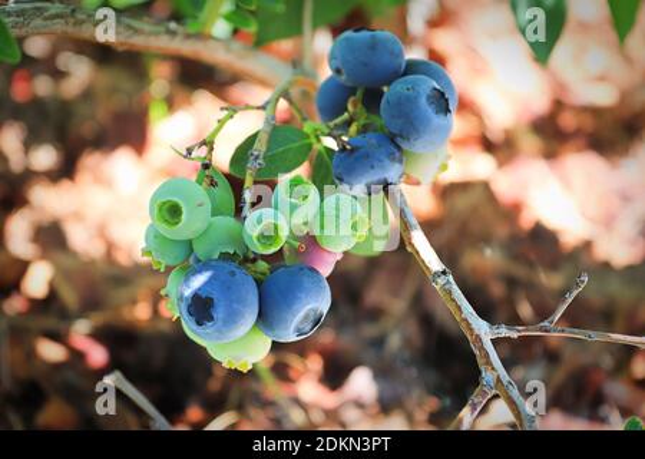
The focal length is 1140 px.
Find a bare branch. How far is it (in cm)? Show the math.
Position in the image: (463, 314)
Opposite edges: (394, 188), (529, 429)
Apparent span = sqrt((529 - 394)**2 + (429 - 188)**2) = 276 px
Physical span ~ 5.1 cm
Distance = focal length * physical span / apparent span = 1140 * 5.1 / 276 = 21.1 cm
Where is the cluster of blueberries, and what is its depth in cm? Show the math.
Position in the image: (298, 210)
Opposite edges: (184, 330), (433, 63)
Apparent span = sqrt((433 - 184)**2 + (330 - 63)**2) = 365 px
Physical span ~ 6.6 cm
Distance = focal length * physical span / apparent span = 1140 * 6.6 / 365 = 20.6 cm
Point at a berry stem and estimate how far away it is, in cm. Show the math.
Position in the image: (264, 141)
Opposite edges: (242, 218), (294, 73)
Apparent span = sqrt((294 - 242)**2 + (218 - 73)**2) = 154 px
Physical span ~ 2.9 cm
Distance = focal length * physical span / apparent span = 1140 * 2.9 / 154 = 21.5 cm
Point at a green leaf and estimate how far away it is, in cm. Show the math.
Position in the image: (275, 154)
Opposite edges: (230, 167), (310, 141)
Apparent span = sqrt((310 - 230)**2 + (167 - 141)**2) = 84 px
Physical span ~ 1.8 cm
Distance = focal length * physical span / apparent span = 1140 * 1.8 / 84 = 24.4 cm
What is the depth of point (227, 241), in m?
0.20
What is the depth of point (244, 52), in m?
0.32
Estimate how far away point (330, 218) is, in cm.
20.5
